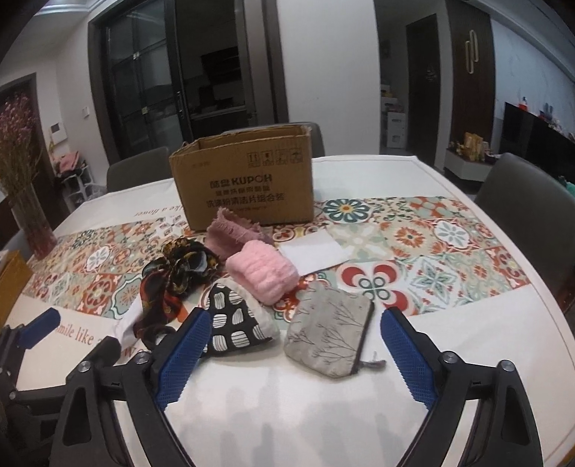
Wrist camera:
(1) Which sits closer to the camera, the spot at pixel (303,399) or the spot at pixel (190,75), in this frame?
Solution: the spot at pixel (303,399)
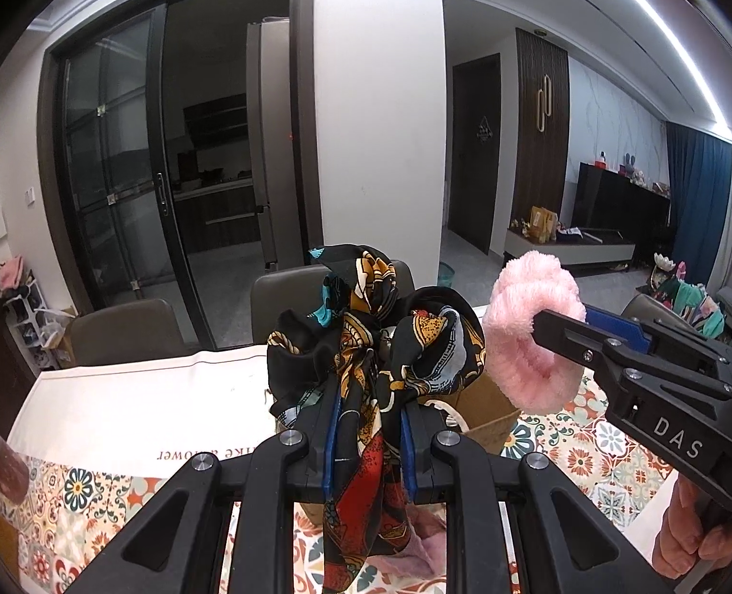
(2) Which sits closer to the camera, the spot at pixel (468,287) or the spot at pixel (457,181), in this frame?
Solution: the spot at pixel (468,287)
